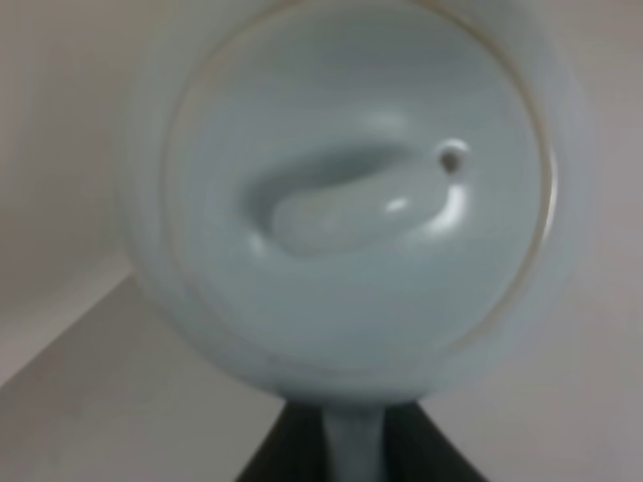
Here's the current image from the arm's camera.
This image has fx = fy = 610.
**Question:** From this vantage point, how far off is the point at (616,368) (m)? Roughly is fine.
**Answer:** The point at (616,368) sits about 0.23 meters away.

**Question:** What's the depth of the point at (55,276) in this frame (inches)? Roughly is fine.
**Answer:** Looks like 9 inches.

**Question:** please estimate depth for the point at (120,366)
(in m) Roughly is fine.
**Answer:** Maybe 0.22 meters.

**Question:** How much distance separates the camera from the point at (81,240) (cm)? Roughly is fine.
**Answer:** The camera is 21 centimeters from the point at (81,240).

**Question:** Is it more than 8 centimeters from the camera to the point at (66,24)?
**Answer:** Yes.

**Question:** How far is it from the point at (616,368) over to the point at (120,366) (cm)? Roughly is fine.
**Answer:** About 18 centimeters, straight-line.

